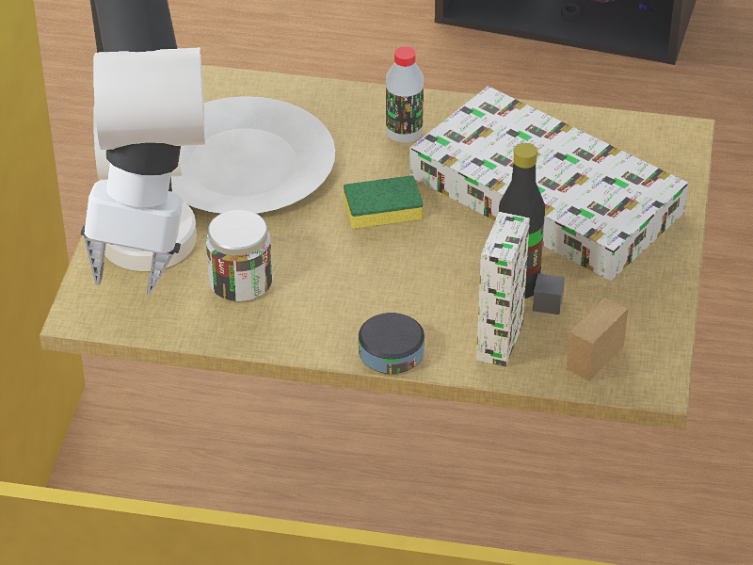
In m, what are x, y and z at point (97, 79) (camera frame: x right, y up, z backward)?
(-0.284, 0.207, -2.151)

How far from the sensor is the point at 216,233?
2.76m

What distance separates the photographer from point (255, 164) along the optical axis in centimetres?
301.1

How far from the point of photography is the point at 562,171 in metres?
2.92

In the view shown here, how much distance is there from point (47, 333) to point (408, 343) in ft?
1.56

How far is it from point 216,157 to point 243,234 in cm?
29.0

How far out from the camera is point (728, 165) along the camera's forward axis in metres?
4.18

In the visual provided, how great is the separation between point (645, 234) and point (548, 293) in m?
0.18

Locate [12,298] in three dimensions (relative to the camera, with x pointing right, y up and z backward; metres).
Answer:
(-0.560, -0.025, -3.252)

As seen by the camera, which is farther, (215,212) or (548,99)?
(548,99)

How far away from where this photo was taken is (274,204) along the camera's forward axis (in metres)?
2.93

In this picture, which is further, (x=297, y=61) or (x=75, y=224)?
(x=297, y=61)

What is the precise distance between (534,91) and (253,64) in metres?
0.59

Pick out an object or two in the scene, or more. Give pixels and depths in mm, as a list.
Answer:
- bottle (404, 97): 2997 mm
- plate (254, 156): 3023 mm

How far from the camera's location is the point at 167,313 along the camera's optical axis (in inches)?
109.90

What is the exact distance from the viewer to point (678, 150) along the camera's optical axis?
119.67 inches

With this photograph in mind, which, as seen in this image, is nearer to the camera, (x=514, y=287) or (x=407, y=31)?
(x=514, y=287)

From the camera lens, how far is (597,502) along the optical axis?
3.54 m
